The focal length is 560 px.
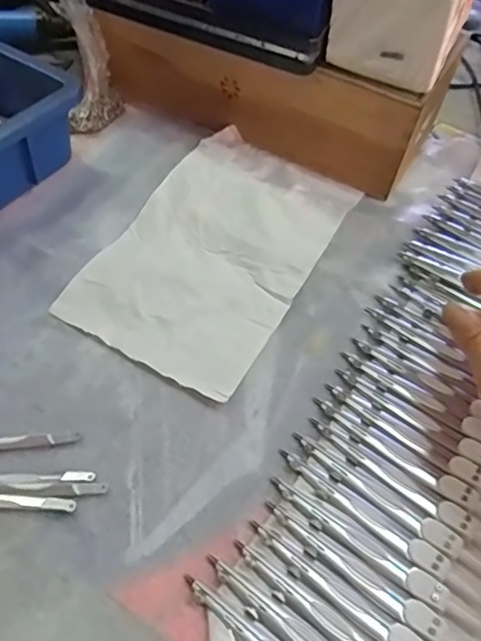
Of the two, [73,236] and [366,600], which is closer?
[366,600]

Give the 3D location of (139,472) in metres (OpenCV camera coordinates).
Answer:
(-0.063, 0.094, 0.351)

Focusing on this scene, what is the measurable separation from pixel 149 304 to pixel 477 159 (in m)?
0.349

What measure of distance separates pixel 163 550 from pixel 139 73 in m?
0.443

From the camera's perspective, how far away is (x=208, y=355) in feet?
1.311

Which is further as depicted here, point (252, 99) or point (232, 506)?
point (252, 99)

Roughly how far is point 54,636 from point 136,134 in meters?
0.418

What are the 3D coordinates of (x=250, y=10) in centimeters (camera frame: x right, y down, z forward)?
(0.7, -24.0, 42.9)

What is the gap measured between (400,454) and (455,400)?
0.060 meters

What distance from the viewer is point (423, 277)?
0.463m

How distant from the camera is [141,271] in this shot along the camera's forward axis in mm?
433

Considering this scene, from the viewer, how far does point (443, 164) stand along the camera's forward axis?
54.5 centimetres

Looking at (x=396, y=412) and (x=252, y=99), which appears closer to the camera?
(x=396, y=412)

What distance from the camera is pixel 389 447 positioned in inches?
14.66

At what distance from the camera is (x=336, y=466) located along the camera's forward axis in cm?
36.1

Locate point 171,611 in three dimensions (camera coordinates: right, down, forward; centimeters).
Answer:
(-3.7, 15.6, 30.6)

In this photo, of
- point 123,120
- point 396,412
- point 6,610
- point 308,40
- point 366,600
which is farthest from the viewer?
point 123,120

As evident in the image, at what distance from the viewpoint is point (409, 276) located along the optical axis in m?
0.463

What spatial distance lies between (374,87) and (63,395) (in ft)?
1.102

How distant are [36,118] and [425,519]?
399mm

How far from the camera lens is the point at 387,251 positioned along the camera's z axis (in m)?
0.474

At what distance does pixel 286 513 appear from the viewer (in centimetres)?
34.3

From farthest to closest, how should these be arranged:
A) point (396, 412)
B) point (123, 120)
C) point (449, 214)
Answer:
point (123, 120), point (449, 214), point (396, 412)
